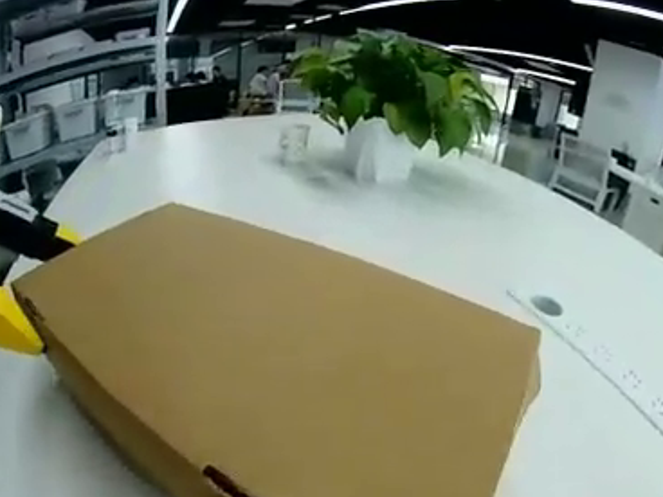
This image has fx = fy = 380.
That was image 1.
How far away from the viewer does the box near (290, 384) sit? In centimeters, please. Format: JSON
{"result_cm": 12.6}
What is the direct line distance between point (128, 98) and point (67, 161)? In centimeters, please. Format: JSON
{"result_cm": 113.4}
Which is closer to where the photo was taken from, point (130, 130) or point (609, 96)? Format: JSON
{"result": "point (130, 130)"}
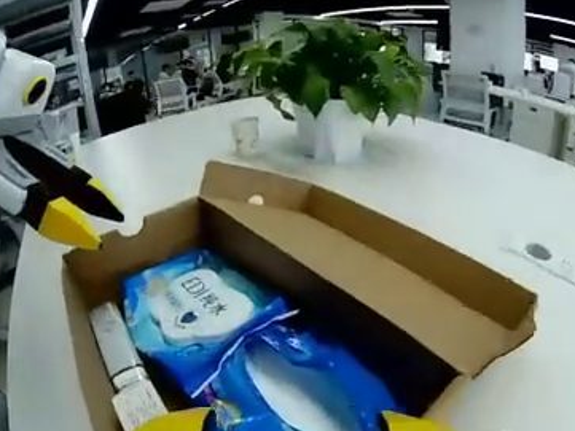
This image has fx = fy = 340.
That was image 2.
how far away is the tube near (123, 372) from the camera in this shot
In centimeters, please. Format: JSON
{"result_cm": 20.7}
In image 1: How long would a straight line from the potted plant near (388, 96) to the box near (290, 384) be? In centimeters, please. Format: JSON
{"result_cm": 58.6}
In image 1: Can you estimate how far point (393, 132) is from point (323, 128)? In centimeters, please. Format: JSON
{"result_cm": 79.7}
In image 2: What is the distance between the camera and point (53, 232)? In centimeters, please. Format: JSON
{"result_cm": 19.5}
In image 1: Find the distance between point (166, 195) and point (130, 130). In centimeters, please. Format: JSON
{"result_cm": 76.7}
